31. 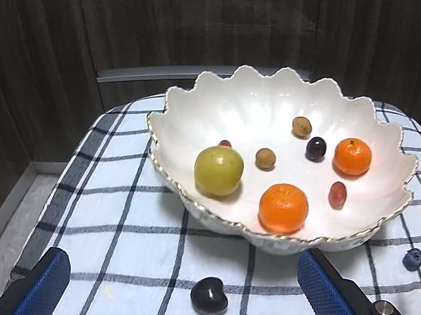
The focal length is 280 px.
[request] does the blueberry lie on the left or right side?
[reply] Right
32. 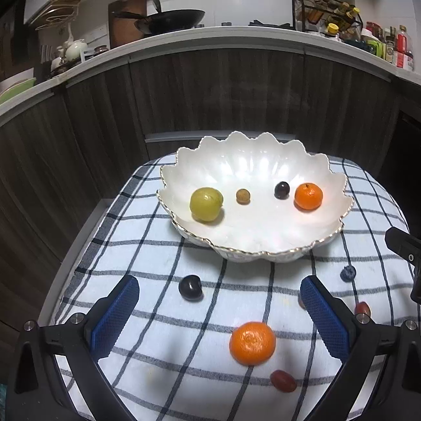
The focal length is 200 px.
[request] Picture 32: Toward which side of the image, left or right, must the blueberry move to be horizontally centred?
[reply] Left
